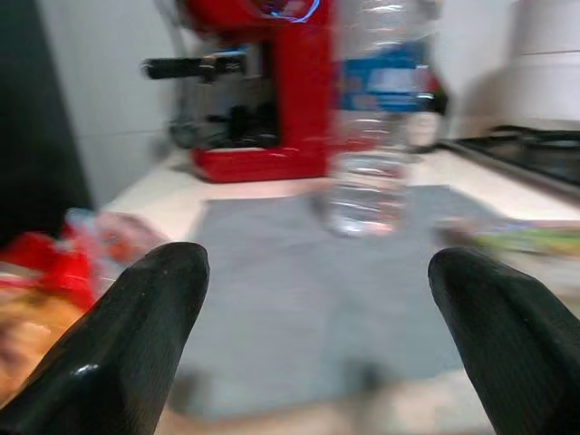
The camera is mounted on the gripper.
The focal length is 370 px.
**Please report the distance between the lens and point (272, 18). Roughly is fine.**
Around 16 inches.

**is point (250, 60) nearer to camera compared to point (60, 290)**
no

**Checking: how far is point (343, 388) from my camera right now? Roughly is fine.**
Its depth is about 6 inches.

